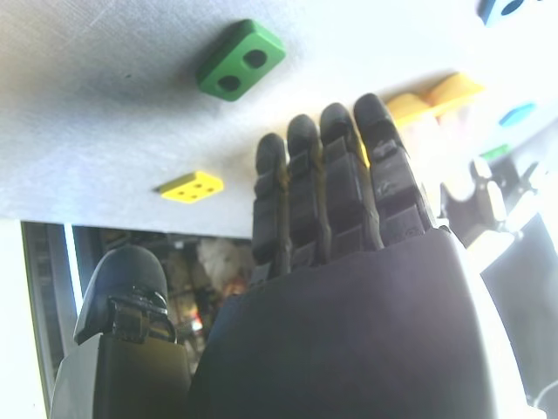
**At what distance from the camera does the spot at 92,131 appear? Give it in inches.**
5.9 in

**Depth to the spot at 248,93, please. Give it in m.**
0.161 m

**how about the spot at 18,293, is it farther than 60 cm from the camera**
nope

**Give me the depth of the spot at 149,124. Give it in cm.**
15.8 cm

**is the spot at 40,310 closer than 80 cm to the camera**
yep

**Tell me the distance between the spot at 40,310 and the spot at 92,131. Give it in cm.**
31.1 cm

